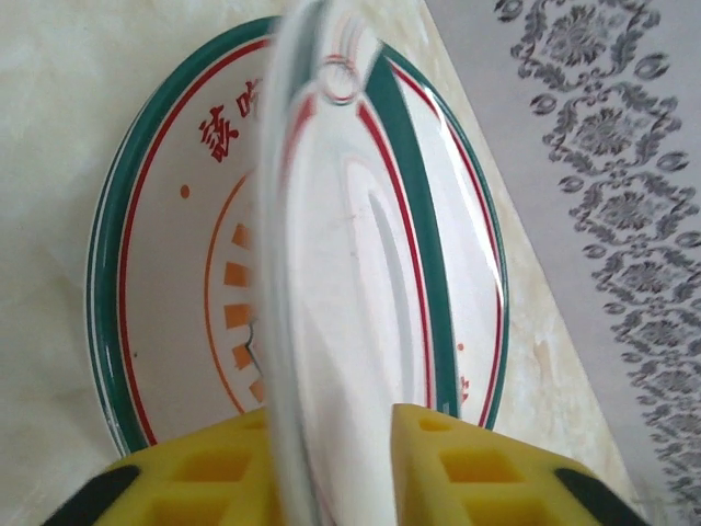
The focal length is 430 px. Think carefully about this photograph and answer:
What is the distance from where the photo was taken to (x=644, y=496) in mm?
486

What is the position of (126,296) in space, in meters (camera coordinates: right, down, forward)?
(-0.051, 0.007, 0.101)

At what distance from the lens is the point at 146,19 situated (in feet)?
0.45

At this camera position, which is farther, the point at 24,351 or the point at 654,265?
the point at 654,265

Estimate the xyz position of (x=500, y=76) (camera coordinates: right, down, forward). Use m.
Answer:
(0.098, -0.119, 0.266)

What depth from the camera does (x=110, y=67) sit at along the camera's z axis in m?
0.13

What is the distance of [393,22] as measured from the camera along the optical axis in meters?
0.23

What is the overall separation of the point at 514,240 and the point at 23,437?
301 mm

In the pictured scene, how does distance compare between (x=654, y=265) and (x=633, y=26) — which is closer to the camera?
(x=633, y=26)

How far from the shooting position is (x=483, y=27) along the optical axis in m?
0.25

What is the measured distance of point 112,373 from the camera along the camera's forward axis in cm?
9.5

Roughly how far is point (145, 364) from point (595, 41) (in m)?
0.27

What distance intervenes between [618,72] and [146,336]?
0.27 meters

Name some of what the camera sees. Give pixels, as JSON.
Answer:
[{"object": "tilted plate", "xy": [328, 274]}, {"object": "flat plate", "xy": [164, 274]}]

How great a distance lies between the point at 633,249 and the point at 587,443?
0.20m

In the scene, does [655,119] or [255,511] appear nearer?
[255,511]

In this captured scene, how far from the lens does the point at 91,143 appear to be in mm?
124

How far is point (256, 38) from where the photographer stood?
0.13 meters
